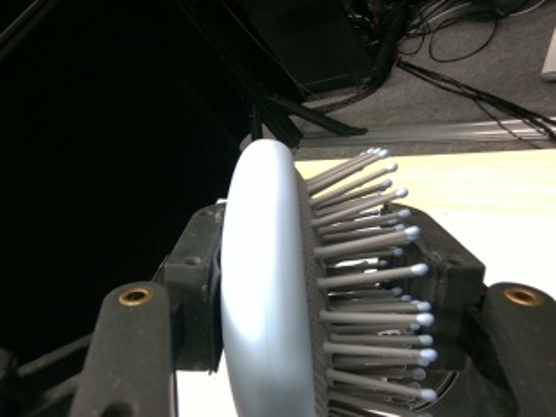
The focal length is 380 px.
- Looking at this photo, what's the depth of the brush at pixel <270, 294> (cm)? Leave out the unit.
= 6.7
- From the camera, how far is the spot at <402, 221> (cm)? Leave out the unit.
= 9.2
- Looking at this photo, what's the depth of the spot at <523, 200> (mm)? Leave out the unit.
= 388
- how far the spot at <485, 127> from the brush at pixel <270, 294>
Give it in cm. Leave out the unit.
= 137.1
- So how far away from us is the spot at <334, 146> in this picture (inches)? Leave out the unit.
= 63.9
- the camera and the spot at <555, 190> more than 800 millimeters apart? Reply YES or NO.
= NO.
